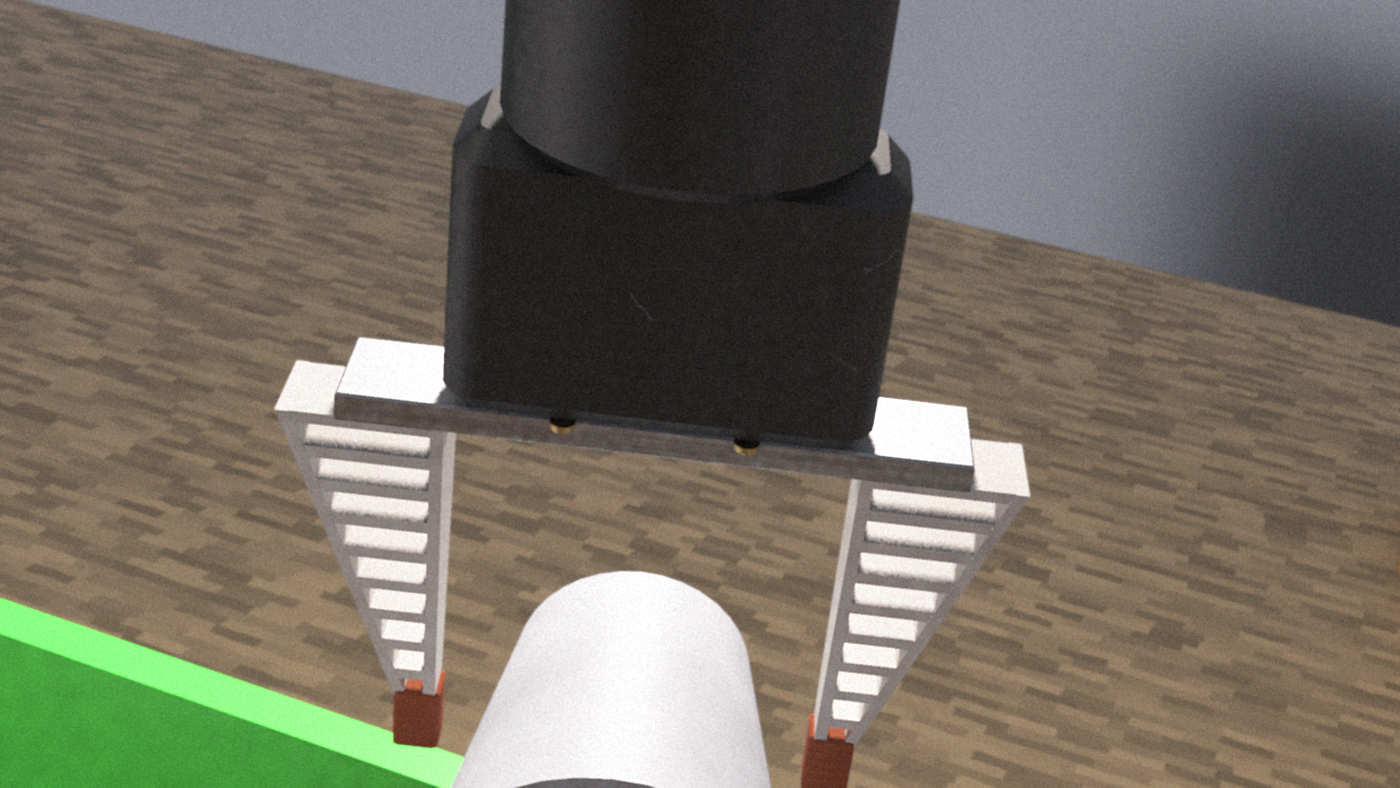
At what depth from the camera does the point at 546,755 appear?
384 mm

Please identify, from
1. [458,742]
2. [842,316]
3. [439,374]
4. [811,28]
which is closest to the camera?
[811,28]

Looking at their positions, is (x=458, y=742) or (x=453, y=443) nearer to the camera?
(x=453, y=443)

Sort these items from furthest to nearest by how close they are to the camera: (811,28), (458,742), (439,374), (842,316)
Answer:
1. (458,742)
2. (439,374)
3. (842,316)
4. (811,28)

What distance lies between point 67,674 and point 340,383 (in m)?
0.44

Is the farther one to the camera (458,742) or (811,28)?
(458,742)

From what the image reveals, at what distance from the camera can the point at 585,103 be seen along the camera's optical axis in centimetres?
32.1

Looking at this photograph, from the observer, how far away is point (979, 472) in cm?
38.2

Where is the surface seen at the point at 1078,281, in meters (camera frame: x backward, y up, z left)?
(-4.517, 0.252, -0.846)

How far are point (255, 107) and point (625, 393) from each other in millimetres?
4757

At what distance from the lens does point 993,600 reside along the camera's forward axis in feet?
10.29

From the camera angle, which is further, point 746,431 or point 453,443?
point 453,443

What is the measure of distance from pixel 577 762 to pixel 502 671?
7.994 feet

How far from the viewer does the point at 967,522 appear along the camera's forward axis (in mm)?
381

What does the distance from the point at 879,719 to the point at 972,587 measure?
44.2 cm

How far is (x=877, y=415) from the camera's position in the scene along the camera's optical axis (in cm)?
38.4

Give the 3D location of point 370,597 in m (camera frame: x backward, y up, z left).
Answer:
(-0.403, -0.041, 0.066)

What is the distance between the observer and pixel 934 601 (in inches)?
15.61

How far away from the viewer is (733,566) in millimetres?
3133

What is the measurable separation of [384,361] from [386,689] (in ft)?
7.83

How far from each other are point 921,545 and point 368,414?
0.11m

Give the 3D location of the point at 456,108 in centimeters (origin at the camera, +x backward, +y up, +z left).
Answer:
(-513.6, 72.6, 61.9)

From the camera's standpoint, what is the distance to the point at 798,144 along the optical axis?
324 mm
